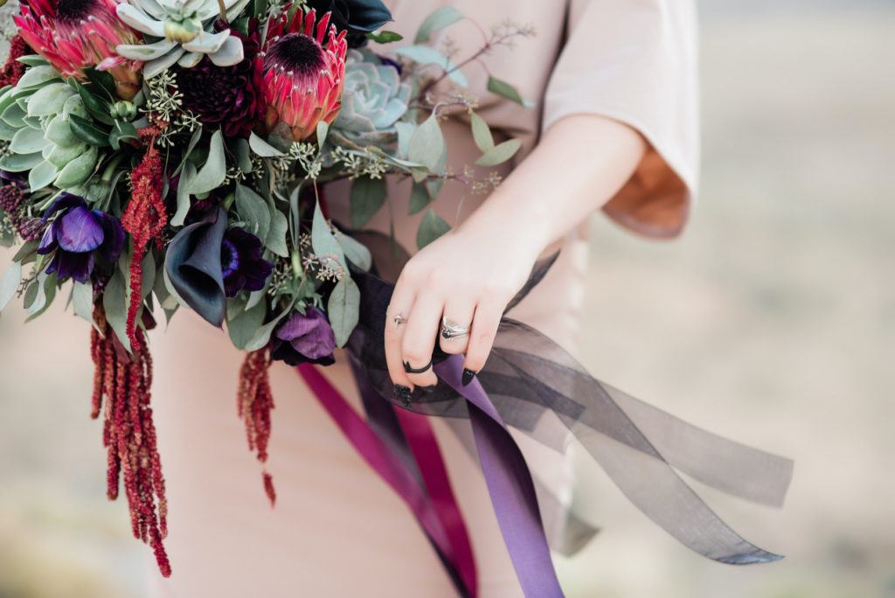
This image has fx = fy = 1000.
How much extra distance from the camera does the pale green succulent rosette at pixel 371,100 have compared with the pink protea flower at pixel 302,73? Roughly is fine. Estimated 5 in.
What distance is the red amaranthus tassel at pixel 131,432 from the camera at? Roughly is fine. Roughly 34 in from the viewpoint.
Let me know the depth of the point at 420,149. Roughly is fine. Looks like 35 in.
Could you estimate how far the point at 125,112 is from the camera? Roughly is fine. The depth is 31 in.
Find the distance between the point at 641,491 and the camera. Roughly is fine. The point at 641,491 sits about 36 in away.
Estimate how far from the lens the point at 171,106 is. Roughly is fine. About 31 in from the camera.
